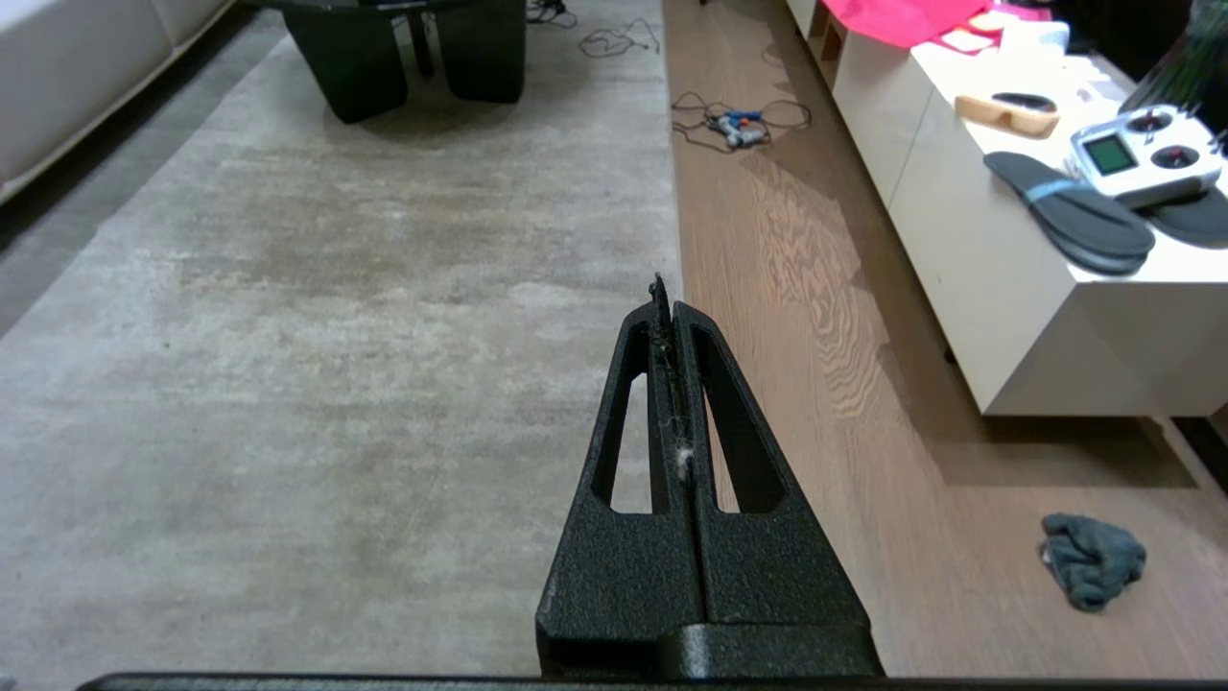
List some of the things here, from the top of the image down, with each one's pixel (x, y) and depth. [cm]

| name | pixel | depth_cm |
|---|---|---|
| black cable | [601, 42] | 223.3 |
| black table | [350, 48] | 169.6 |
| black cable | [711, 112] | 190.3 |
| white remote controller | [1146, 155] | 86.9 |
| black flip-flop | [1201, 220] | 84.1 |
| white cabinet | [1029, 331] | 88.3 |
| gray rug | [322, 394] | 117.3 |
| dark gray sock | [1093, 560] | 89.7 |

